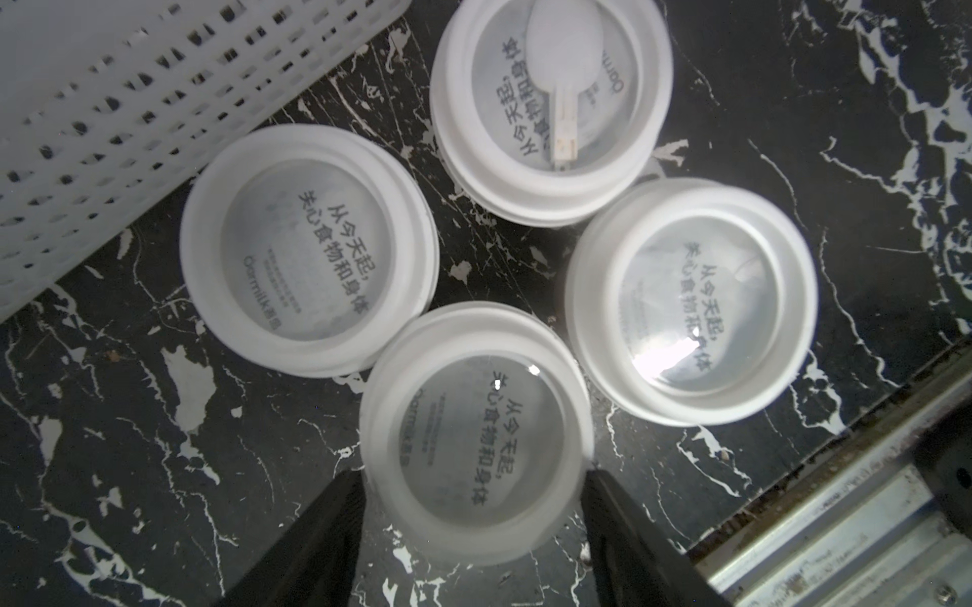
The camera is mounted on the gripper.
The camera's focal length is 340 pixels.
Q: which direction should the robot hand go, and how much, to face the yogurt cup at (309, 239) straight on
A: Left by 0.052 metres / up by 0.055 metres.
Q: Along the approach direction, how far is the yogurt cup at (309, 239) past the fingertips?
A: 0.040 metres.
